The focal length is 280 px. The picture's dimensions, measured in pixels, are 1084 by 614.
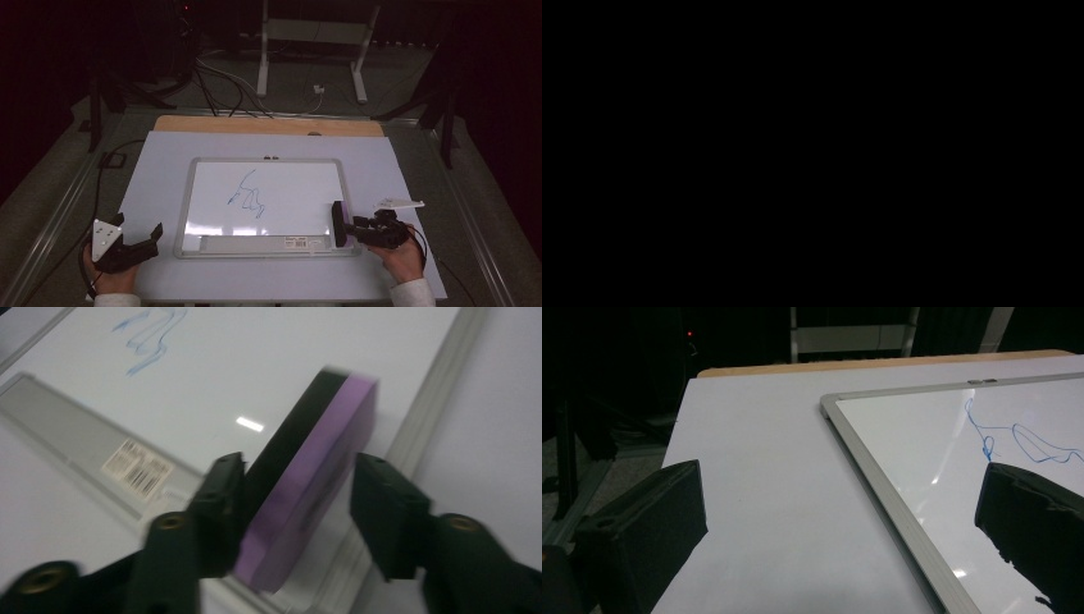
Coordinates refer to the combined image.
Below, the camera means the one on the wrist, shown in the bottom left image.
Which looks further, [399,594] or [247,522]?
[399,594]

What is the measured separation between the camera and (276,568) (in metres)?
0.127

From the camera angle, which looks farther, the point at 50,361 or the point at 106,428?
the point at 50,361

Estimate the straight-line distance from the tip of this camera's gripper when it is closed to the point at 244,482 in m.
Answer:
0.021

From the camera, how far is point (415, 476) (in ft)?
0.528

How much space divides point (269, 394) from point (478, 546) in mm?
172

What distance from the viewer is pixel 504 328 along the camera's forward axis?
0.633ft

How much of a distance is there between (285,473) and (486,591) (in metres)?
0.082

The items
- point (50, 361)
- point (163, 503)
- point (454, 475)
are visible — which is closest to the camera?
point (454, 475)

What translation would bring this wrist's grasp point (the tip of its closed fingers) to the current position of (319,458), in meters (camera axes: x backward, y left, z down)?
(-0.009, -0.013, -0.007)

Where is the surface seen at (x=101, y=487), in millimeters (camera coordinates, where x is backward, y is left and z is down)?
(-207, 127, 20)

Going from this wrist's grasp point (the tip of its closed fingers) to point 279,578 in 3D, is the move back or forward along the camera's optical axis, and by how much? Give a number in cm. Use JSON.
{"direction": "forward", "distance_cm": 2.5}

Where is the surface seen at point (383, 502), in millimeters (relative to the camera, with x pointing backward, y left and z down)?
(-79, -32, 12)

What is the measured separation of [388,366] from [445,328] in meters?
0.051

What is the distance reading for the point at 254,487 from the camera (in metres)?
0.105

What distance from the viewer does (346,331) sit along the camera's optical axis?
219 mm

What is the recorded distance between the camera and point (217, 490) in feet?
0.258

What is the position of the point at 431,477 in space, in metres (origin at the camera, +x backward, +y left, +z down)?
(-0.159, -0.093, 0.010)

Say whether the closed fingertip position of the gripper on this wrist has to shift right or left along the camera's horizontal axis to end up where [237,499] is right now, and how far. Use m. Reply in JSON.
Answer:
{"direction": "left", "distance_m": 0.019}

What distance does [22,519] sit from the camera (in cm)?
21.7

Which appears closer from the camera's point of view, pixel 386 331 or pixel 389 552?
pixel 389 552

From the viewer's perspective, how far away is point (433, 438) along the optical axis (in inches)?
6.67

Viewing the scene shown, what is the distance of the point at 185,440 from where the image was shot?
21.0 cm

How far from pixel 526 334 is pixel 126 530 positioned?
30.0cm

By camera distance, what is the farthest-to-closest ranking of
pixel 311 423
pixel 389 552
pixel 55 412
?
1. pixel 55 412
2. pixel 311 423
3. pixel 389 552

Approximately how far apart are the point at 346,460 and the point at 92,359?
0.290 meters

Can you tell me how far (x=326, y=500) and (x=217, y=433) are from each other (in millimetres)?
99
